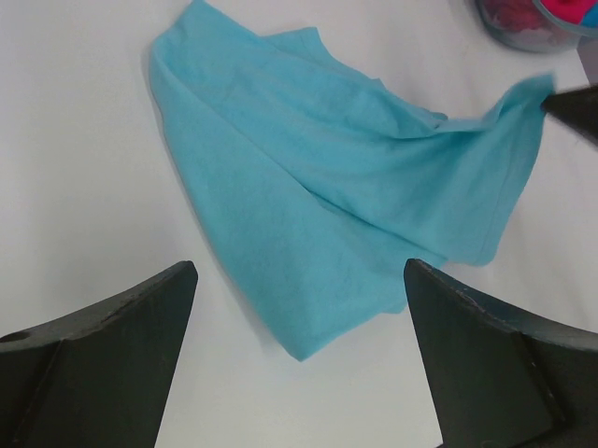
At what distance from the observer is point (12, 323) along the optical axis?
0.708 ft

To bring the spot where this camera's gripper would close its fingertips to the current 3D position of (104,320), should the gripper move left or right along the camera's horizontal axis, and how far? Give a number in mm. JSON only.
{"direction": "left", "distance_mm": 45}

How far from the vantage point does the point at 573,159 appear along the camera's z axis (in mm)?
487

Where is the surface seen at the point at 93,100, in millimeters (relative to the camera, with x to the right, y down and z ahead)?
(-149, -91, 259)

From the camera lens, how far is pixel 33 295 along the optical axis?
0.729 feet

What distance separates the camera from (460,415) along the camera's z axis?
99mm

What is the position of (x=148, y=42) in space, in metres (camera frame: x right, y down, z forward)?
(-0.121, -0.145, 0.283)

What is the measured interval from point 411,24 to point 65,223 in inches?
15.81

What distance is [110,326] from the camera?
85 millimetres

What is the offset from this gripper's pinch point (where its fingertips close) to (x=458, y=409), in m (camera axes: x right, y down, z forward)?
(0.045, 0.033, -0.049)

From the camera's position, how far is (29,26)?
0.252 metres

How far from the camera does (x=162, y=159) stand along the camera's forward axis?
269 millimetres

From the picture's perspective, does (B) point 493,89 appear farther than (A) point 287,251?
Yes

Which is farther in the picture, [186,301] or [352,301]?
[352,301]

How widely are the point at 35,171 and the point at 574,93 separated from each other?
0.378 m

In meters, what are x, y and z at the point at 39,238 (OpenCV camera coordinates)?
(-0.167, 0.007, 0.230)

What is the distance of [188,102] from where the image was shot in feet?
0.860

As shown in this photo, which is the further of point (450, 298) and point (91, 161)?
point (91, 161)

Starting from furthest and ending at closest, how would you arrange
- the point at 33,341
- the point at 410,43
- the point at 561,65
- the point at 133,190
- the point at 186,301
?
the point at 561,65 → the point at 410,43 → the point at 133,190 → the point at 186,301 → the point at 33,341

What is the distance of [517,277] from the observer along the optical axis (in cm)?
39.7

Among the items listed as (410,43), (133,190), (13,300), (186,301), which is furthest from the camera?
(410,43)

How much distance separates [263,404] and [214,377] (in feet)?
0.136

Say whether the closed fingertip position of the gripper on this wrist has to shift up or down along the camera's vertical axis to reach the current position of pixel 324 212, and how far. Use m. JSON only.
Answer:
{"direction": "up", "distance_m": 0.029}

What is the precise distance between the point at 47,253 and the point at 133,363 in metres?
0.179

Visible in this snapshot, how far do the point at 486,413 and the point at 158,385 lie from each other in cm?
9.2

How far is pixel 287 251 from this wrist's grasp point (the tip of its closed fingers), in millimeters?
127

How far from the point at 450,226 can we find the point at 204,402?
0.239 m
